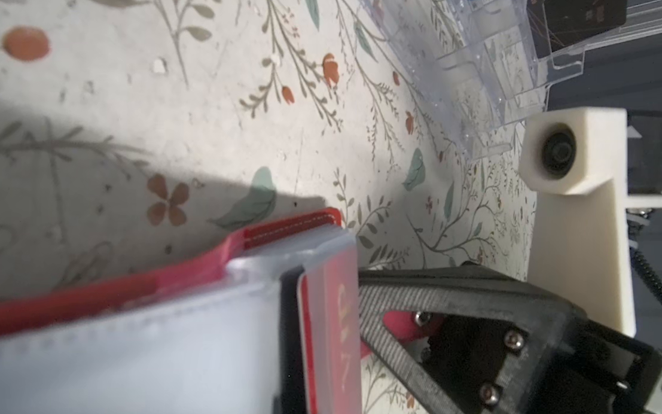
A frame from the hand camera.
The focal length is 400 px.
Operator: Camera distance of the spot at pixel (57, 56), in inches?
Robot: 3.1 in
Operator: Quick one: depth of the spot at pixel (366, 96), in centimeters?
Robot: 18.3 cm
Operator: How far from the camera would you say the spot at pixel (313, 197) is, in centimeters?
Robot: 14.6 cm
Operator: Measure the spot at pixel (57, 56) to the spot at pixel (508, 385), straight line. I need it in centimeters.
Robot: 15.7 cm
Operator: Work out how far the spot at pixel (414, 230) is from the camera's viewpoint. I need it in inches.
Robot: 8.9 in
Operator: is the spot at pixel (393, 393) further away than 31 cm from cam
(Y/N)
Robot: N
